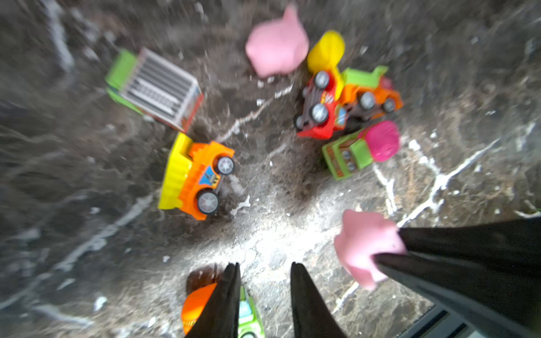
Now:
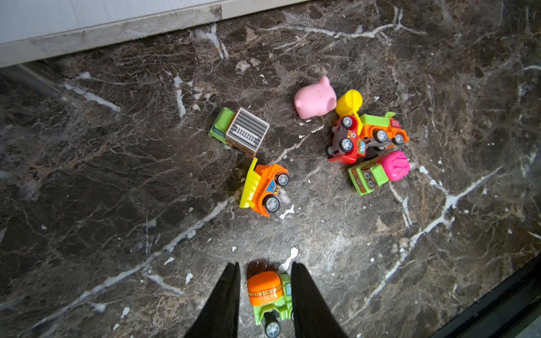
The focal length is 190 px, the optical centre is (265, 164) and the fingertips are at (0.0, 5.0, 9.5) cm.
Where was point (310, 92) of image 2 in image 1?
[268, 34]
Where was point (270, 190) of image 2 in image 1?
[205, 181]
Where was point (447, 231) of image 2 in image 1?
[434, 216]
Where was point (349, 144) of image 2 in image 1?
[323, 112]
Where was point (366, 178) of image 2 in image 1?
[345, 158]
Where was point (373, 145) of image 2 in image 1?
[355, 114]
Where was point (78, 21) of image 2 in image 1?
out of view
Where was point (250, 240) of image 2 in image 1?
[189, 245]
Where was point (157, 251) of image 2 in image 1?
[45, 273]
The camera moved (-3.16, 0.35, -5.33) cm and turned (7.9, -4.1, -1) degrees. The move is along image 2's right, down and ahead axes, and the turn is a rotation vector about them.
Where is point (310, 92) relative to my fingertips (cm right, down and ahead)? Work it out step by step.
Same point in image 1: (268, 34)
Lens distortion: small
With the camera's turn undone = (268, 34) rotated by (-7.9, 4.1, 1) degrees = (283, 69)
Shift in x = 283 − 310 = -27 px
Pixels from centre = 283 − 265 = 18 px
Depth = (focal length × move right − pixels from centre × move ahead) / shift = (190 × (-3.16) − 18 × (-5.33)) / (-27) = (-600.4 − (-95.94)) / (-27) = -504.46 / (-27) = 18.7 cm
Right of the camera ≈ 4.4 cm
Down from the camera ≈ -6.6 cm
From the fingertips = (right, down, depth) − fingertips = (4.4, -6.6, 18.7) − (0.0, 5.0, 9.5) = (4.4, -11.6, 9.2) cm
Between the fingers? no
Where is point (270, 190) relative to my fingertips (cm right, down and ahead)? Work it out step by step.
Same point in image 1: (205, 181)
Lens distortion: small
With the camera's turn undone = (205, 181) rotated by (-7.9, 4.1, 1) degrees = (218, 206)
Shift in x = 218 − 270 = -52 px
Pixels from centre = 218 − 265 = -47 px
Depth = (focal length × move right − pixels from centre × move ahead) / shift = (190 × (-3.16) − (-47) × (-5.33)) / (-52) = (-600.4 − 250.51) / (-52) = -850.91 / (-52) = 16.4 cm
Right of the camera = (x − centre x) × depth / focal length = (270 − 265) × 16.4 / 190 = 0.4 cm
Down from the camera = (y − centre y) × depth / focal length = (190 − 164) × 16.4 / 190 = 2.2 cm
From the fingertips = (right, down, depth) − fingertips = (0.4, 2.2, 16.4) − (0.0, 5.0, 9.5) = (0.4, -2.8, 6.9) cm
Between the fingers? no
